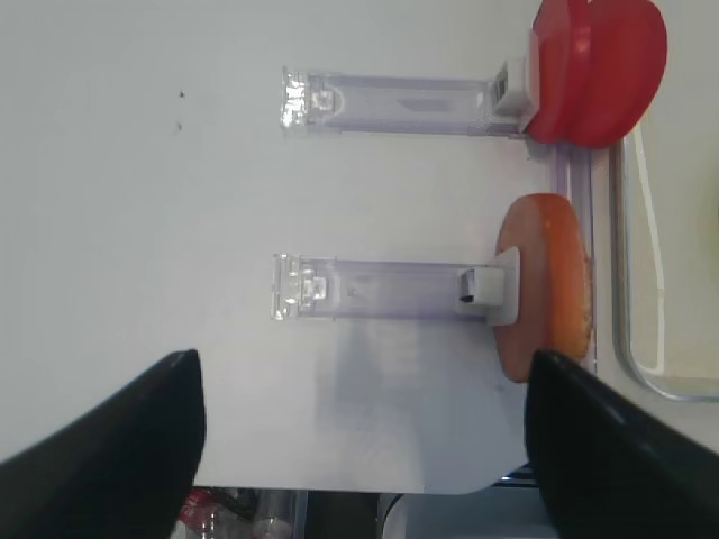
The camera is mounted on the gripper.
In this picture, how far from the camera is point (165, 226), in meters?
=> ~0.327 metres
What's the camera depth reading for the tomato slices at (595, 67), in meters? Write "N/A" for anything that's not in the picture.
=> ~0.270 metres
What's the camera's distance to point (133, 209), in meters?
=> ~0.327 metres
